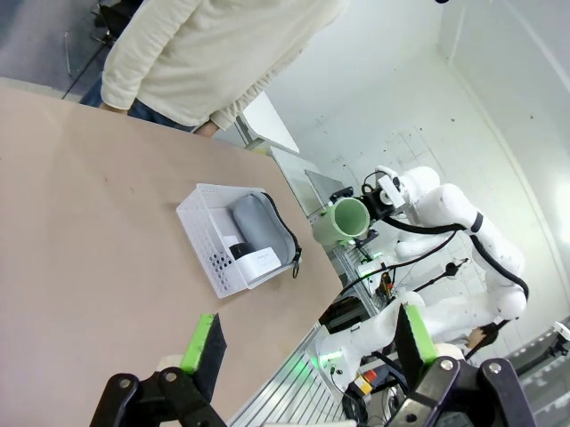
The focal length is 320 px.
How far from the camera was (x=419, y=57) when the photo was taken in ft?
10.357

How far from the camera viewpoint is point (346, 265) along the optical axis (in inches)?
88.30

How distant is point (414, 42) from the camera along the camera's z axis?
2790 millimetres

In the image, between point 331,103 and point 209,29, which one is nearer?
point 209,29

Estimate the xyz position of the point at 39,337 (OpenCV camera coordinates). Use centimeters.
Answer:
(-27.6, 11.8, 26.0)

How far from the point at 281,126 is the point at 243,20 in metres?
1.172

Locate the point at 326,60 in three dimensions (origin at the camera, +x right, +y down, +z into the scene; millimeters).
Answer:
(332, -1612, 2766)

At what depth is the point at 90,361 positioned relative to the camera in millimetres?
303

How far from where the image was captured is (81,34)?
1475 millimetres

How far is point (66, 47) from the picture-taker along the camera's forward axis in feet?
4.351

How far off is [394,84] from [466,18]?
1378 mm

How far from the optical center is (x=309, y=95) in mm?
3259

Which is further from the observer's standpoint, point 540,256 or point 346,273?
point 540,256

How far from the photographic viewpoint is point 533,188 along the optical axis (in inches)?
113.79

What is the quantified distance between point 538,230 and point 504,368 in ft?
12.545

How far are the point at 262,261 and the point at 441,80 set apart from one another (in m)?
3.574

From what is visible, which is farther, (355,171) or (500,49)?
(355,171)

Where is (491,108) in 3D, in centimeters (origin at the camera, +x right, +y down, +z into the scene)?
(214.9, -131.2, 282.4)

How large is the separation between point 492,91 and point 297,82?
1983 mm

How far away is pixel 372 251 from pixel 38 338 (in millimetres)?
2652

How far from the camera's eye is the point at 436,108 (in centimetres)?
320.5

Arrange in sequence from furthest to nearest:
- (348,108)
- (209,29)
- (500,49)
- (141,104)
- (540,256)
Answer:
(348,108)
(540,256)
(500,49)
(141,104)
(209,29)

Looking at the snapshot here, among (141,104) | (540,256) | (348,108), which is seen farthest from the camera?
(348,108)
